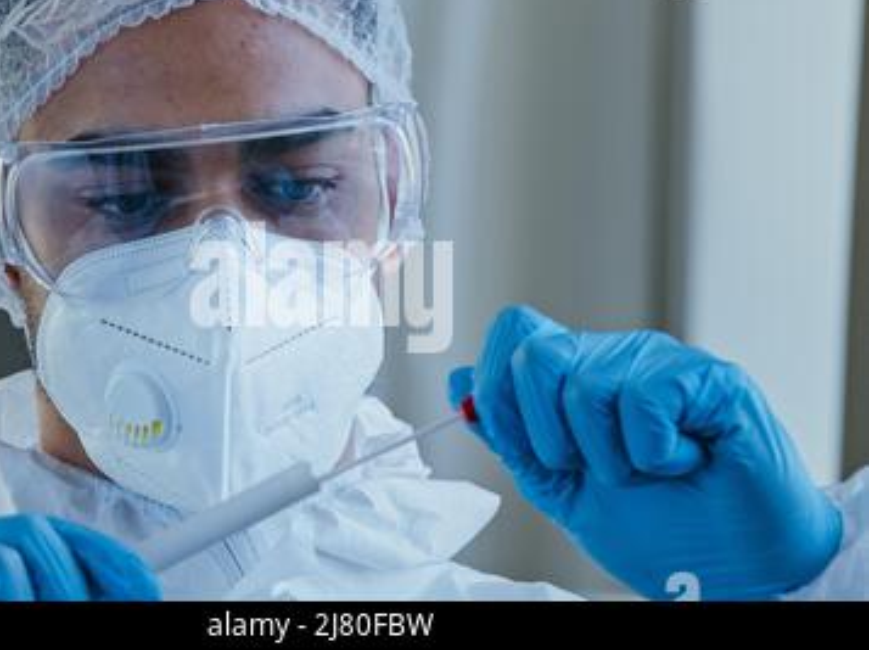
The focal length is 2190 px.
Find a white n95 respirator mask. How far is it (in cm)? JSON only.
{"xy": [210, 356], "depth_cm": 81.1}
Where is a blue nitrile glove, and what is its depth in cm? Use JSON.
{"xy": [651, 461], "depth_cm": 75.1}
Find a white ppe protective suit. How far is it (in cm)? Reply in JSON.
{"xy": [256, 563], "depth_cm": 86.7}
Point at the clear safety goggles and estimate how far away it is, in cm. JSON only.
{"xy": [203, 178], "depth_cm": 83.4}
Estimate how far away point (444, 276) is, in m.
0.913
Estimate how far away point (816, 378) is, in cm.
90.5
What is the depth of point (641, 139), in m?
0.904
